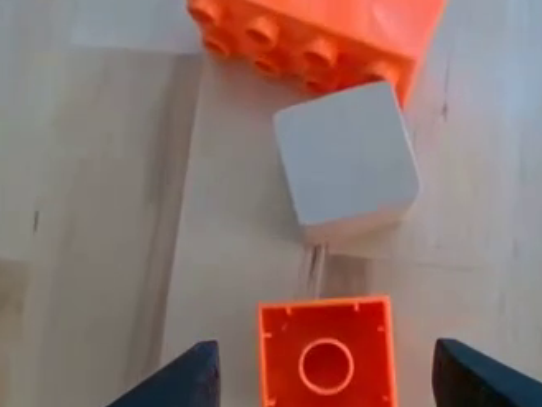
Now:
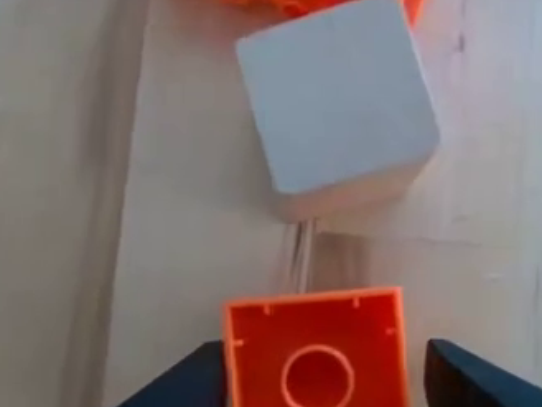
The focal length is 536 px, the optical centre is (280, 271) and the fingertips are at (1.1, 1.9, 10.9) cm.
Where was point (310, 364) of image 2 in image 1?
[321, 353]
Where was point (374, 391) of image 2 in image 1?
[369, 374]
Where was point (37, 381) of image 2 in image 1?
[106, 363]
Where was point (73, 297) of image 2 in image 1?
[136, 300]
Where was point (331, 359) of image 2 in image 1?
[337, 350]
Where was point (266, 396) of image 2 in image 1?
[286, 376]
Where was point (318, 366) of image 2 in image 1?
[327, 355]
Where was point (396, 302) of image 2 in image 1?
[386, 307]
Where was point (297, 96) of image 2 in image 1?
[316, 155]
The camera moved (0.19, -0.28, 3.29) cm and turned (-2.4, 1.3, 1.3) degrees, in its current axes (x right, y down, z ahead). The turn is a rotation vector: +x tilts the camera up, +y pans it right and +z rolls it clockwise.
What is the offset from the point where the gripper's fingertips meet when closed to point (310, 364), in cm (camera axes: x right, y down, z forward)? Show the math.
Same point in image 1: (321, 353)
Lens distortion: small
With the camera's turn undone = (321, 353) rotated by (2.4, -1.3, -1.3) degrees = (310, 329)
Disparity in y = 329 - 364 = -35 px
Pixels from centre = 329 - 271 = 58 px
Depth = (focal length * move down - pixels from centre * move ahead) / disparity = (536 * (-0.28) - 58 * 3.29) / (-35) = (-150.08 - 190.82) / (-35) = -340.9 / (-35) = 9.7 cm
Right of the camera = (x - centre x) * depth / focal length = (310 - 280) * 9.7 / 536 = 0.5 cm
Down from the camera = (y - centre y) * depth / focal length = (364 - 271) * 9.7 / 536 = 1.7 cm
Offset = (right, down, depth) - fingertips = (0.5, 1.7, 9.7) - (1.1, 1.9, 10.9) = (-0.6, -0.2, -1.2) cm
Between the fingers? yes
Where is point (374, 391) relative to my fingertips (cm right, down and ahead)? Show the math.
Same point in image 1: (369, 374)
Lens distortion: small
With the camera's turn undone = (369, 374) rotated by (2.4, -1.3, -1.3) degrees = (358, 349)
Disparity in y = 349 - 391 = -42 px
Pixels from centre = 349 - 271 = 78 px
Depth = (focal length * move down - pixels from centre * move ahead) / disparity = (536 * (-0.28) - 78 * 3.29) / (-42) = (-150.08 - 256.62) / (-42) = -406.7 / (-42) = 9.7 cm
Right of the camera = (x - centre x) * depth / focal length = (374 - 280) * 9.7 / 536 = 1.7 cm
Down from the camera = (y - centre y) * depth / focal length = (391 - 271) * 9.7 / 536 = 2.2 cm
Offset = (right, down, depth) - fingertips = (1.7, 2.2, 9.7) - (1.1, 1.9, 10.9) = (0.6, 0.3, -1.2) cm
Between the fingers? yes
